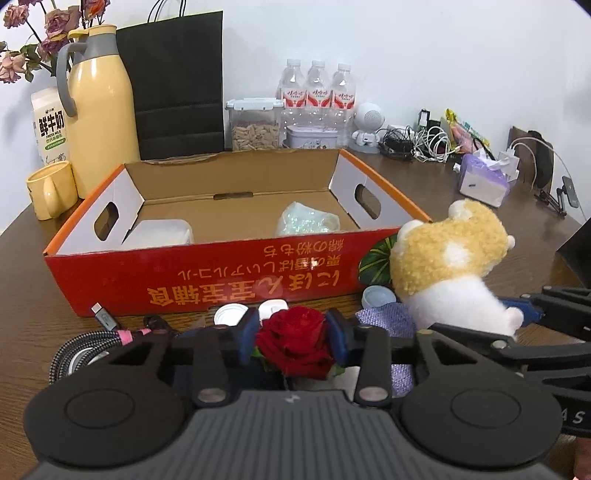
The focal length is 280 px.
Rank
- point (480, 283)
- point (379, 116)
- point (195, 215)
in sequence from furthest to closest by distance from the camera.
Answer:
point (379, 116), point (195, 215), point (480, 283)

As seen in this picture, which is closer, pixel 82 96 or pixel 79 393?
pixel 79 393

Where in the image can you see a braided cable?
(89, 340)

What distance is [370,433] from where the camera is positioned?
0.045 meters

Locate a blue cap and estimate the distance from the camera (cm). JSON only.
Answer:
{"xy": [379, 297], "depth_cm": 22.9}

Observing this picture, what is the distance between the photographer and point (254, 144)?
0.538 metres

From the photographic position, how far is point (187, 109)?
48.0 centimetres

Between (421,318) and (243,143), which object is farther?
(243,143)

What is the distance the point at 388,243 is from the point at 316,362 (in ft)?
0.409

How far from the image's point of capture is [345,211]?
37.8cm

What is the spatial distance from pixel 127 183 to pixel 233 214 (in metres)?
0.162

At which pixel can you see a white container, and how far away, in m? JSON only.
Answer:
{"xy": [159, 233], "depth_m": 0.240}

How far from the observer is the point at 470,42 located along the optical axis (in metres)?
0.565

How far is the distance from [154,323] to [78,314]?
9.1 centimetres

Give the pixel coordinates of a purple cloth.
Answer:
[388,321]

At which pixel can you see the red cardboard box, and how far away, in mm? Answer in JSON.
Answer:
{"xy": [207, 284], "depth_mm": 198}

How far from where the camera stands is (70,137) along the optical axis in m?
0.326

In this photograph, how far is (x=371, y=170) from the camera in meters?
0.314

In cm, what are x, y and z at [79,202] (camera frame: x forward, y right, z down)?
(38.6, -38.8, -8.2)

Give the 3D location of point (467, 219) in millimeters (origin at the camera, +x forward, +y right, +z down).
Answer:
(168, 124, -20)

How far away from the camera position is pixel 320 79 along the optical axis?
23.11 inches

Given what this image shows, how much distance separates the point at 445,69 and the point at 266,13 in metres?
0.547

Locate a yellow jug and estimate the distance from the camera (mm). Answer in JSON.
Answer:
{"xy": [100, 103], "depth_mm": 318}
